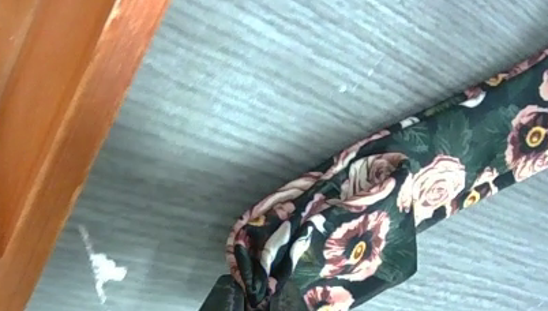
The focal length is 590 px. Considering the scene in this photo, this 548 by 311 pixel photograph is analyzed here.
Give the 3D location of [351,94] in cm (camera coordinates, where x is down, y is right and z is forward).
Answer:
(-1.6, 2.1, 16.5)

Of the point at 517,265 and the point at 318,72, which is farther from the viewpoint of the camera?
the point at 517,265

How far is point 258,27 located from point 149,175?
0.145ft

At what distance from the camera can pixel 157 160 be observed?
0.144m

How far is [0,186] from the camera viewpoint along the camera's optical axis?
97 mm

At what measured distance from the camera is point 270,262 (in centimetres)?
13.9

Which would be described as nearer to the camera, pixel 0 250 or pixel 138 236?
pixel 0 250

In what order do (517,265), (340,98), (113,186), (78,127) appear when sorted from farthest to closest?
(517,265) → (340,98) → (113,186) → (78,127)

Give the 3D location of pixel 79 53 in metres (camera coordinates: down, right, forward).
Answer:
(-0.014, -0.027, 0.084)

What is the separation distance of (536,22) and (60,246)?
0.155 metres

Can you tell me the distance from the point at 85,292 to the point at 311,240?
6.0cm

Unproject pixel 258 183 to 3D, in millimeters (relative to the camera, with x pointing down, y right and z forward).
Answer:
(8, -4, 161)

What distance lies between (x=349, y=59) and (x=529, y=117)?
6.6 centimetres

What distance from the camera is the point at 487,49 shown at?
0.599 ft

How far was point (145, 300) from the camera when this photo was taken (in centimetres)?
15.8

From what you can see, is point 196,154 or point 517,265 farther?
point 517,265

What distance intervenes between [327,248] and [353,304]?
2.1 cm

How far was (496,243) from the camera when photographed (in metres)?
0.224

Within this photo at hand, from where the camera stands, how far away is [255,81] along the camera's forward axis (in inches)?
5.86

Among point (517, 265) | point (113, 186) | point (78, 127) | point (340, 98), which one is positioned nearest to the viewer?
point (78, 127)

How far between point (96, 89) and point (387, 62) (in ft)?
0.338

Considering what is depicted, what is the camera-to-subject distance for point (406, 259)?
0.542 ft

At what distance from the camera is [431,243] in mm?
206
